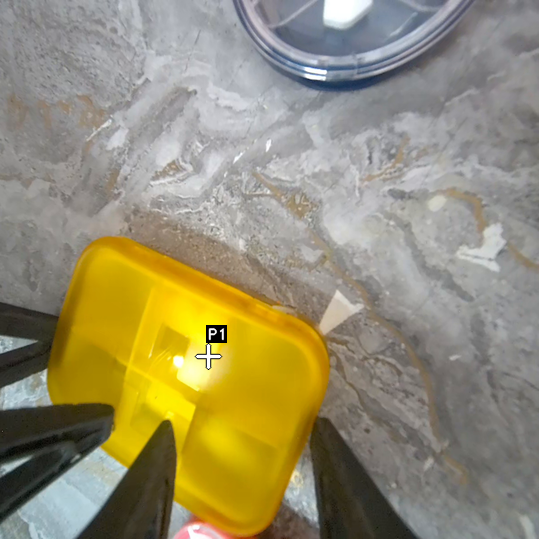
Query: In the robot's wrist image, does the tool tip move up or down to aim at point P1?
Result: To face point P1 head-on, the arm should shift in its camera frame up.
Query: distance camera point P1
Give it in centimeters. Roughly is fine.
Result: The camera sees point P1 at a depth of 10 cm.
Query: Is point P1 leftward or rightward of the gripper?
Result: To grasp point P1, the jaws have to slide left.
